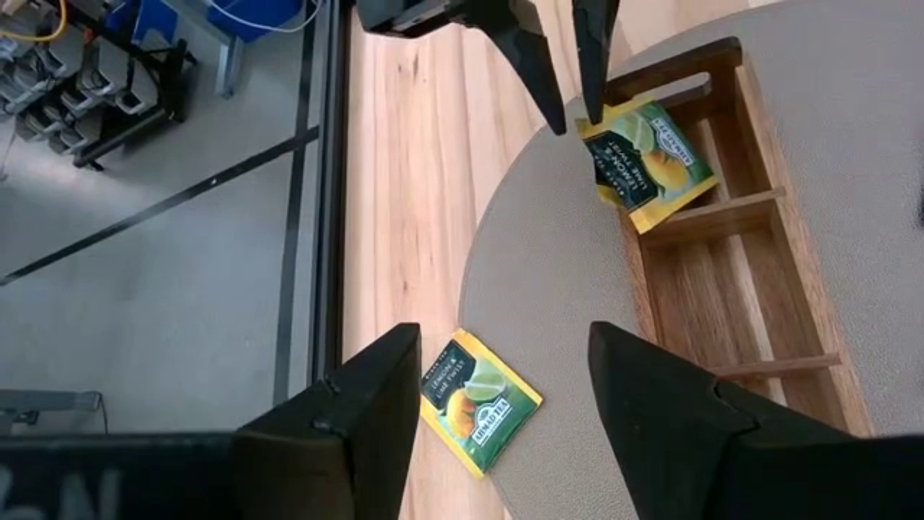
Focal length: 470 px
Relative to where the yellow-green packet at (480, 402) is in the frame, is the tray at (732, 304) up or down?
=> up
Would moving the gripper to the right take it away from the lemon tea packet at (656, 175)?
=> no
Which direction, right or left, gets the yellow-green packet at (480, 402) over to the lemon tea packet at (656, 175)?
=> right
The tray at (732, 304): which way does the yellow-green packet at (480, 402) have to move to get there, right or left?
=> right
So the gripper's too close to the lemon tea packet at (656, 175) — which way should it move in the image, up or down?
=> down
